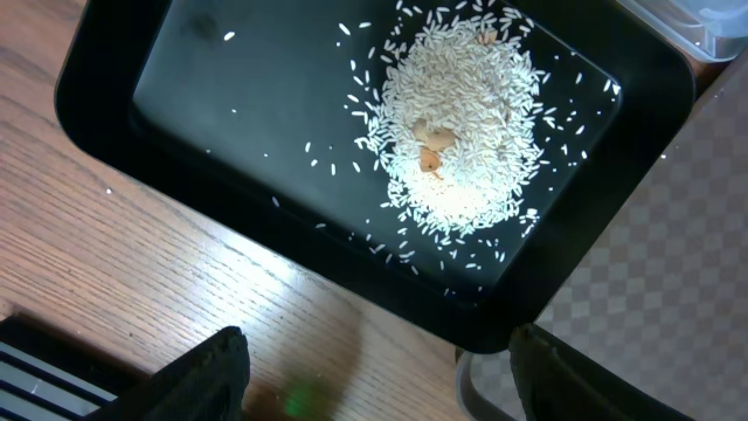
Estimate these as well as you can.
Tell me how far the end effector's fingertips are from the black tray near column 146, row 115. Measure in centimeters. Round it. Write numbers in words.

twenty centimetres

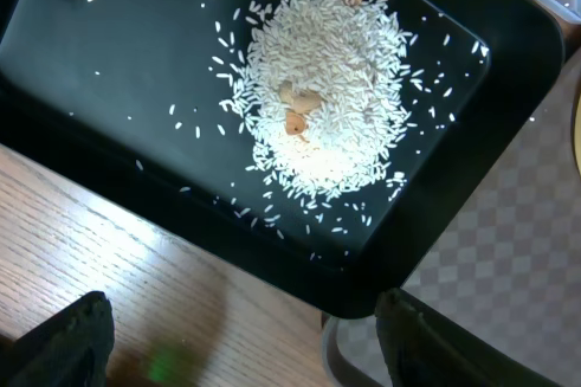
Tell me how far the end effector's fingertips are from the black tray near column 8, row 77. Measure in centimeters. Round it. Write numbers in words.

twenty centimetres

